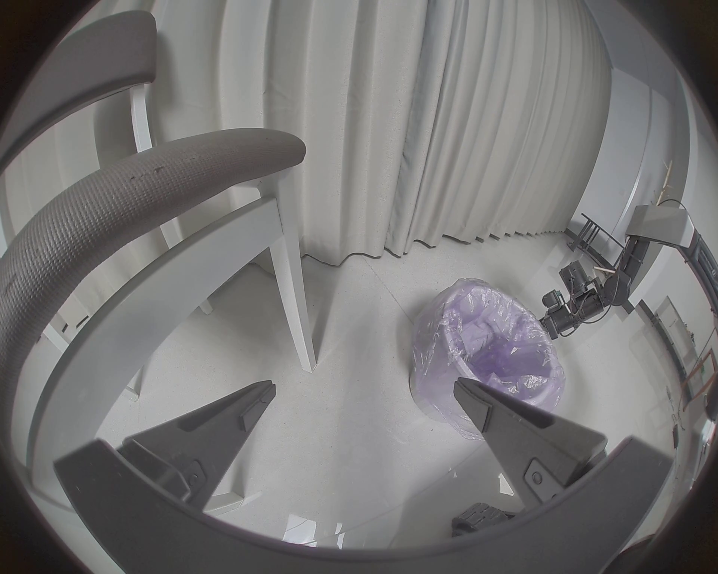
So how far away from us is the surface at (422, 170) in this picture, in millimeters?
539 mm.
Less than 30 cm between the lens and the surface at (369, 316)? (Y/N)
N.
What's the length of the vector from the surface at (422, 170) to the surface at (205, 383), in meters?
0.849 m.
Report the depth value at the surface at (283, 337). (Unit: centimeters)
48.5 cm.
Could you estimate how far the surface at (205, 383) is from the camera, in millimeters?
357 mm.
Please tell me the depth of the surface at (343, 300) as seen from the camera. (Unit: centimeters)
60.6 cm.
